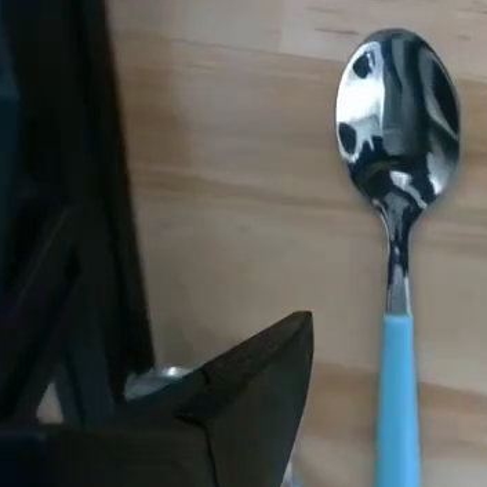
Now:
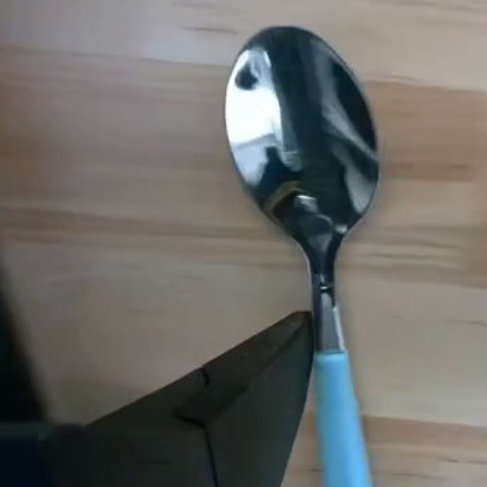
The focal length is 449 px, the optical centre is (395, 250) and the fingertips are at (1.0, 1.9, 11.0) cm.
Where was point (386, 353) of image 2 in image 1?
[448, 323]
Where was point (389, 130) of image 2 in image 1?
[475, 123]
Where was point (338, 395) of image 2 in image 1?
[399, 358]
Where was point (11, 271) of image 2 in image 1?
[142, 224]
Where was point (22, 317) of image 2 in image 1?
[145, 265]
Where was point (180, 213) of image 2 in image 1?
[288, 183]
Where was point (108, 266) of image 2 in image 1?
[221, 226]
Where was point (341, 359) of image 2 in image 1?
[406, 322]
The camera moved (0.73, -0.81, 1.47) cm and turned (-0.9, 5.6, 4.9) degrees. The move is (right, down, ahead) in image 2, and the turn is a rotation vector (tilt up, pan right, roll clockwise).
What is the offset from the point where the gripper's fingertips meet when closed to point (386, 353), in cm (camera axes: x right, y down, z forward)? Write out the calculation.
Match in image 1: (448, 323)
Lens distortion: small
Corrected for the turn = (448, 323) rotated by (0.9, -5.6, -4.9) degrees = (410, 312)
Disparity in y = 312 - 353 = -41 px
Pixels from centre = 312 - 250 = 62 px
Depth = (focal length * move down - pixels from centre * move ahead) / disparity = (449 * (-0.81) - 62 * 1.47) / (-41) = (-363.69 - 91.14) / (-41) = -454.83 / (-41) = 11.1 cm
Right of the camera = (x - centre x) * depth / focal length = (386 - 395) * 11.1 / 449 = -0.2 cm
Down from the camera = (y - centre y) * depth / focal length = (353 - 250) * 11.1 / 449 = 2.5 cm
Offset = (right, down, depth) - fingertips = (-0.2, 2.5, 11.1) - (1.0, 1.9, 11.0) = (-1.2, 0.6, 0.1) cm
Would the fingertips close on that exact spot? yes
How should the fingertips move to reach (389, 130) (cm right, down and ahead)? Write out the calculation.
Match in image 1: (475, 123)
Lens distortion: small
Corrected for the turn = (475, 123) rotated by (0.9, -5.6, -4.9) degrees = (419, 112)
Disparity in x = 419 - 389 = 30 px
Pixels from centre = 419 - 395 = 24 px
Depth = (focal length * move right - pixels from centre * move ahead) / disparity = (449 * 0.73 - 24 * 1.47) / 30 = (327.77 - 35.28) / 30 = 292.49 / 30 = 9.7 cm
Right of the camera = (x - centre x) * depth / focal length = (389 - 395) * 9.7 / 449 = -0.1 cm
Down from the camera = (y - centre y) * depth / focal length = (130 - 250) * 9.7 / 449 = -2.6 cm
Offset = (right, down, depth) - fingertips = (-0.1, -2.6, 9.7) - (1.0, 1.9, 11.0) = (-1.1, -4.5, -1.3) cm
Would the fingertips close on that exact spot? no
